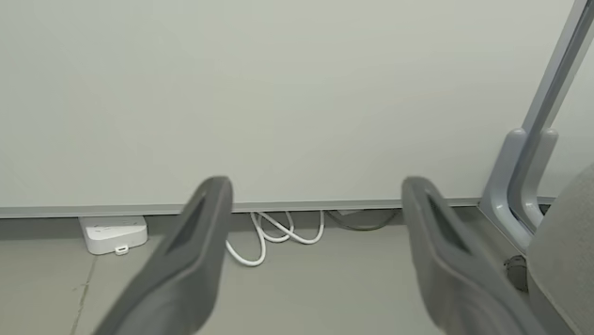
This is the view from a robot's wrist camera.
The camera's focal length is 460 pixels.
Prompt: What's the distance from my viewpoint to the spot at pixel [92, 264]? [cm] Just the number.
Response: 74.9

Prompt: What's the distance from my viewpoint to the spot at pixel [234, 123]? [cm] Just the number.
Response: 71.5

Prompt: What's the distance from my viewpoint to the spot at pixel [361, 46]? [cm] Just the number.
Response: 68.5

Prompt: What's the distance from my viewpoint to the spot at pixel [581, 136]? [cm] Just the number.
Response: 88.2

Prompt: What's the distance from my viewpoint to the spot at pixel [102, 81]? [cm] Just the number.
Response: 64.2

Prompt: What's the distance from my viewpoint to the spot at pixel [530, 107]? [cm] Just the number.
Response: 81.4

